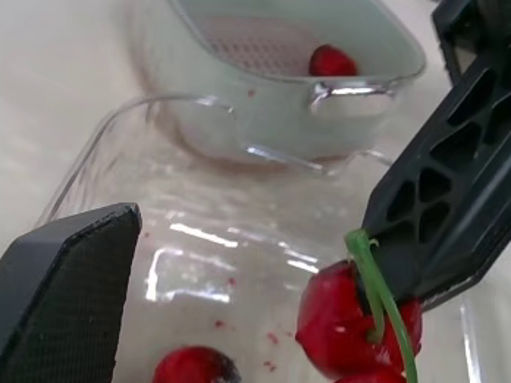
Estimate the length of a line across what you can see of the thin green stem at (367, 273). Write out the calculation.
Actual size ≈ 2.1 cm
Edge pixels: (357, 229), (382, 333)
Apparent size = √((382 - 357)² + (333 - 229)²) = 107 px
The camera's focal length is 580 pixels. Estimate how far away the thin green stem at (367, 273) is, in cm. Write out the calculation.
Depth = focal length × actual size / apparent size = 580 × 2.1 / 107 = 11.4 cm
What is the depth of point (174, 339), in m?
0.241
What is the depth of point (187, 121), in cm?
31.0
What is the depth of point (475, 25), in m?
0.143
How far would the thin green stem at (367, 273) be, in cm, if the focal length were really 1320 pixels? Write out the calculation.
Depth = focal length × actual size / apparent size = 1320 × 2.1 / 107 = 25.9 cm
